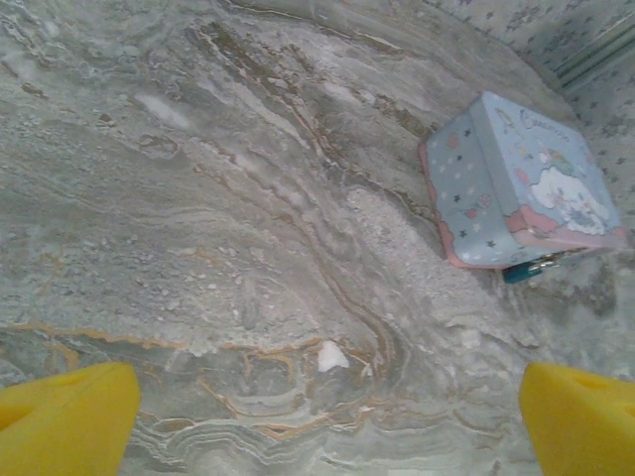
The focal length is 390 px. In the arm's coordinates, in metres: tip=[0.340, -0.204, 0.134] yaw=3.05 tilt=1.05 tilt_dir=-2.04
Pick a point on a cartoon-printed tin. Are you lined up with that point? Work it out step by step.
Cartoon-printed tin: pixel (516, 188)
Spot straight below the gripper: (193, 413)
Gap right in the picture ≈ 0.186 m
Gap up in the picture ≈ 0.150 m
Picture right, in the arm's axes = (cos(yaw), sin(yaw)) = (cos(3.05), sin(3.05)) = (-0.996, 0.091)
Picture up, in the arm's axes = (-sin(yaw), cos(yaw)) = (-0.091, -0.996)
Move = gap right × picture right + gap up × picture up = 0.186 × (-0.996, 0.091) + 0.150 × (-0.091, -0.996) = (-0.199, -0.132) m
Target = tip + move = (0.340, -0.204) + (-0.199, -0.132) = (0.141, -0.336) m
Distance to move = √((-0.199)² + (-0.132)²) = 0.239 m
Lined up (within 0.02 m)? 0.239 ≥ 0.02, so no
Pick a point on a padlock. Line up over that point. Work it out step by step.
Padlock: pixel (526, 270)
Spot straight below the gripper: (193, 413)
Gap right in the picture ≈ 0.268 m
Gap up in the picture ≈ 0.125 m
Picture right, in the arm's axes = (cos(yaw), sin(yaw)) = (cos(3.05), sin(3.05)) = (-0.996, 0.091)
Picture up, in the arm's axes = (-sin(yaw), cos(yaw)) = (-0.091, -0.996)
Move = gap right × picture right + gap up × picture up = 0.268 × (-0.996, 0.091) + 0.125 × (-0.091, -0.996) = (-0.278, -0.100) m
Target = tip + move = (0.340, -0.204) + (-0.278, -0.100) = (0.062, -0.304) m
Distance to move = √((-0.278)² + (-0.100)²) = 0.295 m
Lined up to begin with (within 0.02 m)? 0.295 ≥ 0.02, so no
